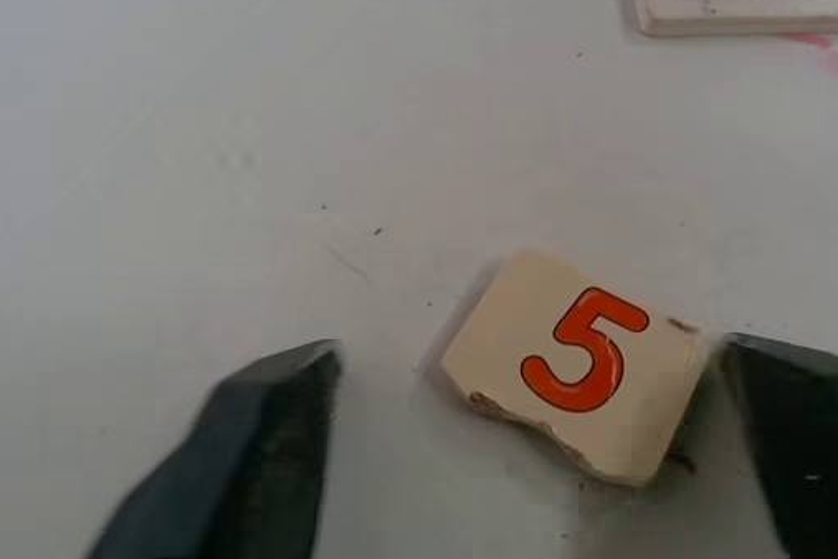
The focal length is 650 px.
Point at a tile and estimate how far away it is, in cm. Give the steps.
Pixel: (556, 354)
Edge pixels: (471, 315), (680, 418)
Span in pixels = √((680 - 471)² + (418 - 315)²) = 233 px
Physical span ≈ 3.5 cm
Distance from the camera = focal length · physical span / span in pixels = 650 · 3.5 / 233 = 9.8 cm
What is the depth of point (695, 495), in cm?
9.3
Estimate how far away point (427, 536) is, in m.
0.090
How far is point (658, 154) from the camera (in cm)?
12.2
